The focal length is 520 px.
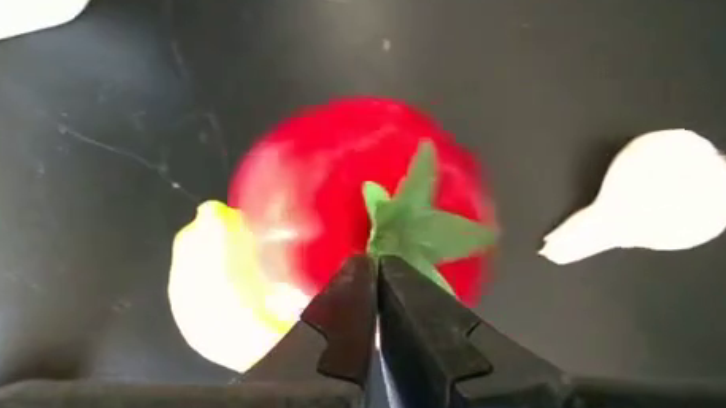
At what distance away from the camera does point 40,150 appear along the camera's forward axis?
237 mm

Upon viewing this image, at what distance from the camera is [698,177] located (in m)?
0.187

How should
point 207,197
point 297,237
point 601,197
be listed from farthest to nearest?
point 207,197
point 601,197
point 297,237

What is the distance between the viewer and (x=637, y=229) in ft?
0.661

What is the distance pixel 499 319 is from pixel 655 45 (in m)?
0.135

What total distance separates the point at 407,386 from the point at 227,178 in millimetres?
173

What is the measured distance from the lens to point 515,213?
230mm

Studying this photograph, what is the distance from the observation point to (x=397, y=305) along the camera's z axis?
3.25 inches

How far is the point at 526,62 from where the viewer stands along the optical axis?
224mm

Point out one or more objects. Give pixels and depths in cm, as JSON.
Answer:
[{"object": "yellow lemon", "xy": [210, 291], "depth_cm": 19.2}]

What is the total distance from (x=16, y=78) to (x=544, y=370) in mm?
267

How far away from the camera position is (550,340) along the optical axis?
0.766ft

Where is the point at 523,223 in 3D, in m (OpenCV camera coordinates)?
(0.070, 0.008, 0.230)

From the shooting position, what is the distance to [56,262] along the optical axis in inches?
9.48

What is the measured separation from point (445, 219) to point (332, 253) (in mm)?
26

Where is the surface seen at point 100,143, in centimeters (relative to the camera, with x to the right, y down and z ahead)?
(-12.4, -2.9, 23.5)

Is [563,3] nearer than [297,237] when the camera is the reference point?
No

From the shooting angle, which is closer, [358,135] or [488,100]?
[358,135]
